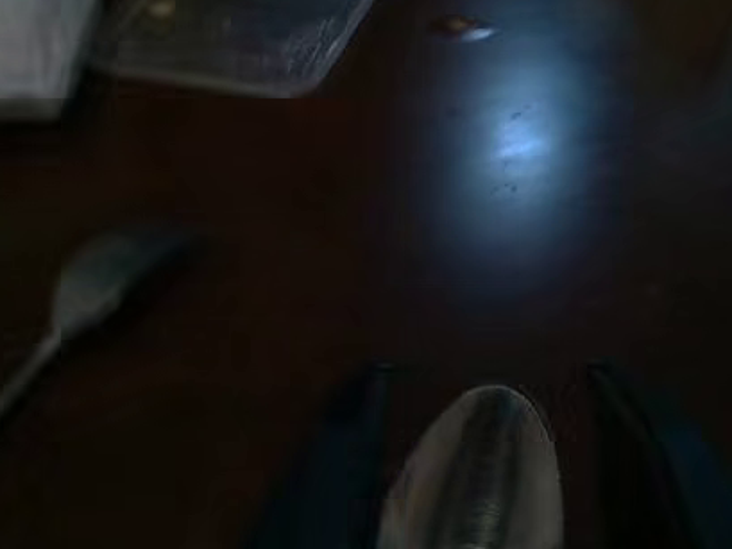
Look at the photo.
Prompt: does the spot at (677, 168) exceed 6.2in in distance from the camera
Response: Yes

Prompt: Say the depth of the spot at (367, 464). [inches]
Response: 3.4in or so.

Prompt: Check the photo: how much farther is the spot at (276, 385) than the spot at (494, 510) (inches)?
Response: Approximately 3.0in.

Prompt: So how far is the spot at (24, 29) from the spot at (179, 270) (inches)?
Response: My estimate is 4.4in.

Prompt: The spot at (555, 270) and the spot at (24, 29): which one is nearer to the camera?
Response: The spot at (555, 270), by the look of it.

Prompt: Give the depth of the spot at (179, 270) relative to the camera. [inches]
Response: 8.9in or so.

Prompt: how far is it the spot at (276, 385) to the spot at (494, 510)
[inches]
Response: ~3.5in

